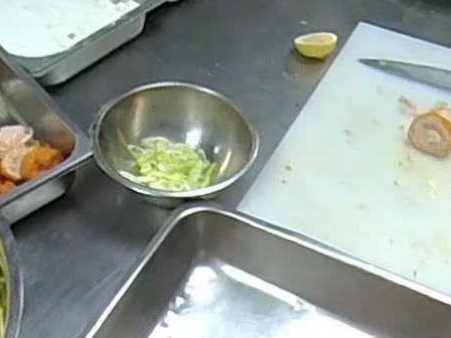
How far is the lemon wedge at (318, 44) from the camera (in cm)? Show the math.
Edge pixels: (293, 43), (336, 43)
Actual span ~ 6.1 cm
Span in the image = 336 - 293 = 43 px
Focal length ~ 620 px
Distance = focal length * actual span / span in the image = 620 * 6.1 / 43 = 88.0 cm
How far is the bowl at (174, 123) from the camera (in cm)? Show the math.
Edge pixels: (91, 140), (259, 140)
Actual span ~ 18.2 cm
Span in the image = 259 - 91 = 168 px
Distance = focal length * actual span / span in the image = 620 * 18.2 / 168 = 67.2 cm
